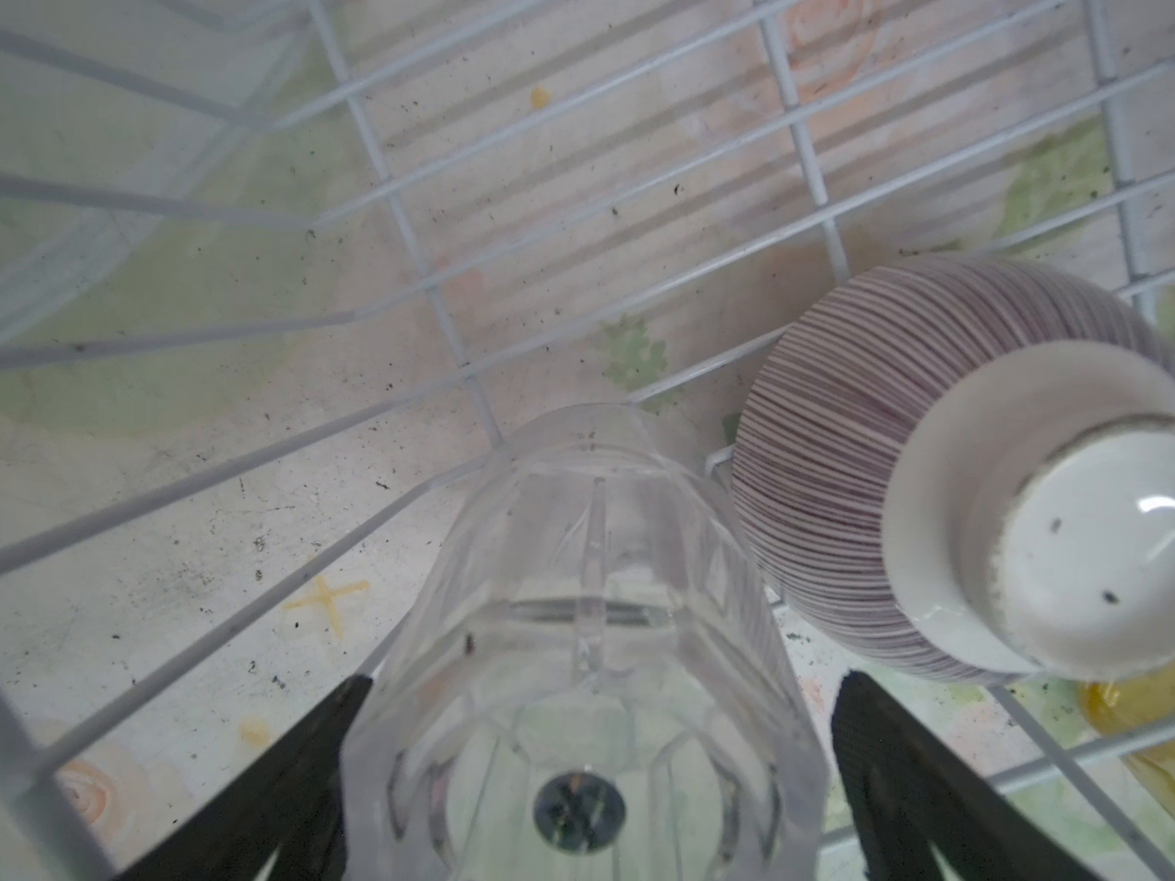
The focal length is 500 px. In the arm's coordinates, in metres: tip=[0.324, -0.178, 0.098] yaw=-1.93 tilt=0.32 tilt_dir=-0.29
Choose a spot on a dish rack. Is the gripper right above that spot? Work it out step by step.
Dish rack: pixel (21, 766)
Where the gripper would land: (604, 710)
Error right in the image ≈ -0.074 m
Error up in the image ≈ 0.014 m (measured parallel to the ground, though from here the point appears below the landing spot)
Image right, in the arm's axes = (cos(yaw), sin(yaw)) = (cos(-1.93), sin(-1.93)) = (-0.352, -0.936)
Image up, in the arm's axes = (-sin(yaw), cos(yaw)) = (0.936, -0.352)
Move = error right × image right + error up × image up = -0.074 × (-0.352, -0.936) + 0.014 × (0.936, -0.352) = (0.039, 0.064) m
Goal = tip + move = (0.324, -0.178) + (0.039, 0.064) = (0.363, -0.114) m
Length of the move = √(0.039² + 0.064²) = 0.075 m
Lined up (within 0.02 m)? 0.075 ≥ 0.02, so no
